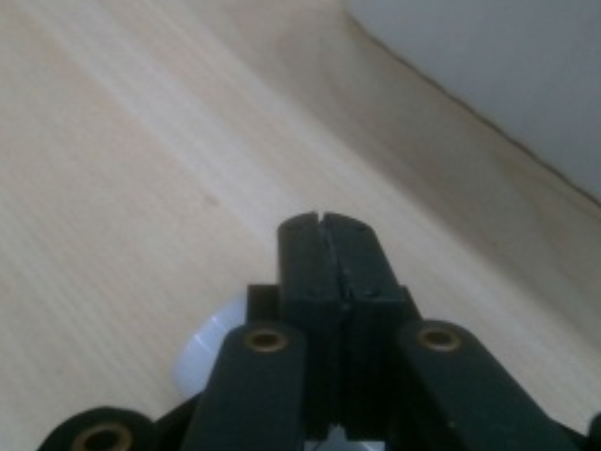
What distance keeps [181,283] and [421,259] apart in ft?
0.21

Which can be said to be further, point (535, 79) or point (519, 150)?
point (519, 150)

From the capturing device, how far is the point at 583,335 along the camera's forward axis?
13.6cm

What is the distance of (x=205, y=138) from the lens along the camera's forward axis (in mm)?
154

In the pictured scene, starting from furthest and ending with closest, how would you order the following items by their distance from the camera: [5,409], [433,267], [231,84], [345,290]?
[231,84] → [433,267] → [5,409] → [345,290]

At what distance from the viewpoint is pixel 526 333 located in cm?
13.5

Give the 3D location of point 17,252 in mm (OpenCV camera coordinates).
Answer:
(-77, 7, 136)

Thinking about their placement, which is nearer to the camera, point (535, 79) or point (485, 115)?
point (535, 79)

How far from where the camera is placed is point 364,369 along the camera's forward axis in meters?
0.08

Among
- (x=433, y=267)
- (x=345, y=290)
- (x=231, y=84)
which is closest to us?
(x=345, y=290)

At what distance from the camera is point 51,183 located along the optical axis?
0.14 meters

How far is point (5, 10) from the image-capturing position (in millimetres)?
172

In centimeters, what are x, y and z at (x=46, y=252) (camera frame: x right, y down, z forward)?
(-6.9, 0.7, 13.6)

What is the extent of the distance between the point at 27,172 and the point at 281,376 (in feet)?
0.39

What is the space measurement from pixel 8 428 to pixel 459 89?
5.96 inches

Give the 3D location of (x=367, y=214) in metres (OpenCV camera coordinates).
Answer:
(0.018, -0.003, 0.147)

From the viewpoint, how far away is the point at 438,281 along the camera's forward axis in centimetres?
14.0

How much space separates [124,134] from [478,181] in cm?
10.6

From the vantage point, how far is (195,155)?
0.15 metres

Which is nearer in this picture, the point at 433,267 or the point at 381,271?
the point at 381,271

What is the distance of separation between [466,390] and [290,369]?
0.02 metres

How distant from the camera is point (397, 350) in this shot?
0.07m
